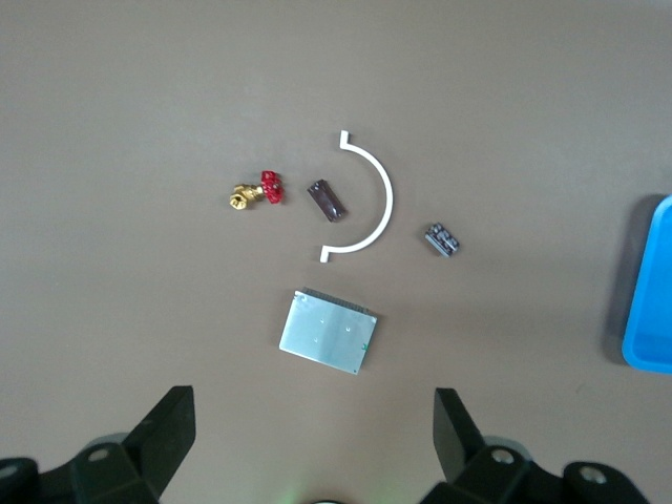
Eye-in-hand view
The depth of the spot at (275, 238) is 648 millimeters.
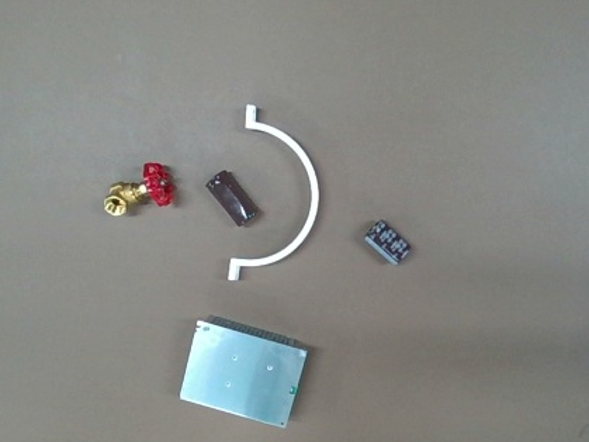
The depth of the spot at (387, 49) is 622 millimeters.
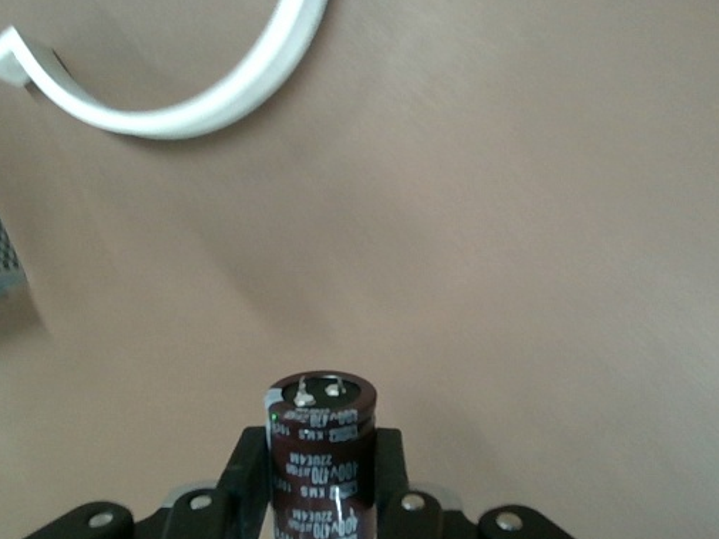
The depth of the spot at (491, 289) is 233 millimeters.
